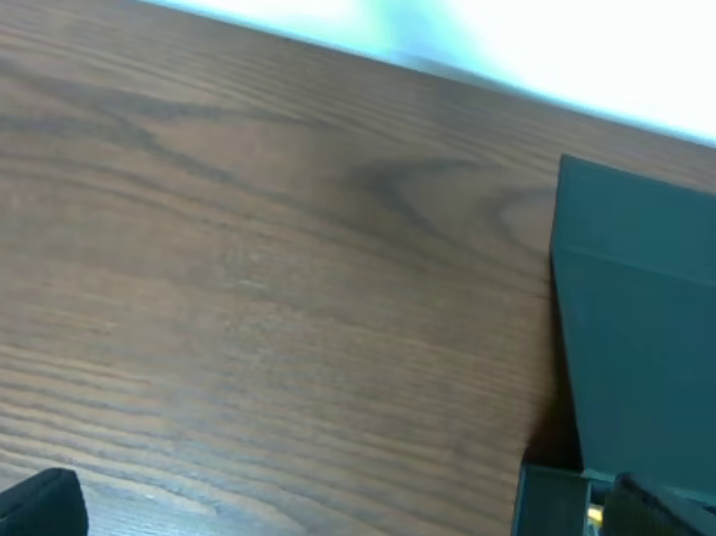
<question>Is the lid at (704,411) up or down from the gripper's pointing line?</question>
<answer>down</answer>
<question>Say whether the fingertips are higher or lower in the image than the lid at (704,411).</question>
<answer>lower</answer>
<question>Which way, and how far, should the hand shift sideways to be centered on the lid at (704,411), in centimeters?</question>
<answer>23.9 right</answer>
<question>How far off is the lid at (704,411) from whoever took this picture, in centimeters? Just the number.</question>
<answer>36.7</answer>
